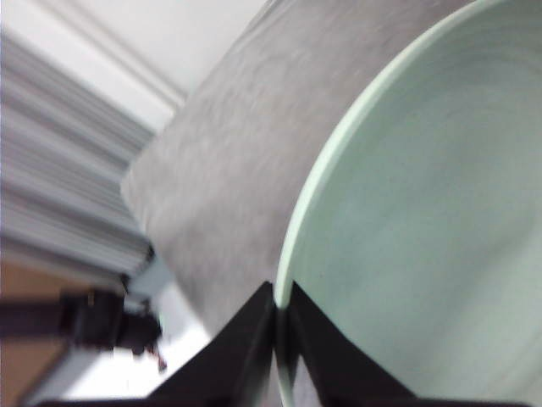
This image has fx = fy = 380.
From the camera's point of view, is point column 345, row 287 more than 21 cm away? Yes or no?
Answer:
no
Of the two, point column 52, row 153 and point column 504, row 335, which one is farther back?
Answer:
point column 52, row 153
Which lies at a shorter distance from the camera: point column 373, row 54 or point column 513, row 215?
Answer:
point column 513, row 215
Point column 423, row 388 and point column 5, row 149: how much farther off is the second one? (Unit: cm)
Answer:
107.9
